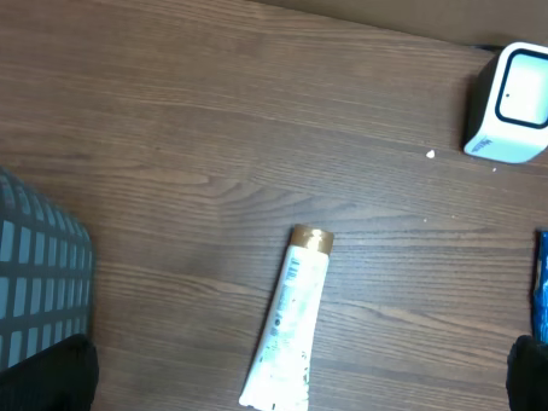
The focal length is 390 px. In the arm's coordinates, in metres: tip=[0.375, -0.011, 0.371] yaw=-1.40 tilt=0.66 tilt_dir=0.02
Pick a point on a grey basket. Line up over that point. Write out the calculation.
Grey basket: pixel (0, 249)
Where the gripper would land: (258, 307)
Error right in the image: about -0.165 m
Error up in the image: about 0.041 m
Image right, in the arm's axes = (cos(yaw), sin(yaw)) = (cos(-1.40), sin(-1.40)) = (0.170, -0.985)
Image up, in the arm's axes = (-sin(yaw), cos(yaw)) = (0.985, 0.170)
Move = error right * image right + error up * image up = -0.165 * (0.170, -0.985) + 0.041 * (0.985, 0.170) = (0.012, 0.169) m
Goal = tip + move = (0.375, -0.011) + (0.012, 0.169) = (0.387, 0.158) m
Distance to move = sqrt(0.012^2 + 0.169^2) = 0.169 m
Already lined up (within 0.02 m)? 0.169 >= 0.02, so no
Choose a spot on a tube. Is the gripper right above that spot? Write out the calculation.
Tube: pixel (274, 393)
Where the gripper would land: (258, 307)
Error right in the image: about 0.020 m
Error up in the image: about -0.092 m
Image right, in the arm's axes = (cos(yaw), sin(yaw)) = (cos(-1.40), sin(-1.40)) = (0.170, -0.985)
Image up, in the arm's axes = (-sin(yaw), cos(yaw)) = (0.985, 0.170)
Move = error right * image right + error up * image up = 0.020 * (0.170, -0.985) + (-0.092) * (0.985, 0.170) = (-0.087, -0.035) m
Goal = tip + move = (0.375, -0.011) + (-0.087, -0.035) = (0.288, -0.046) m
Distance to move = sqrt((-0.087)^2 + (-0.035)^2) = 0.094 m
Lined up (within 0.02 m)? 0.094 >= 0.02, so no
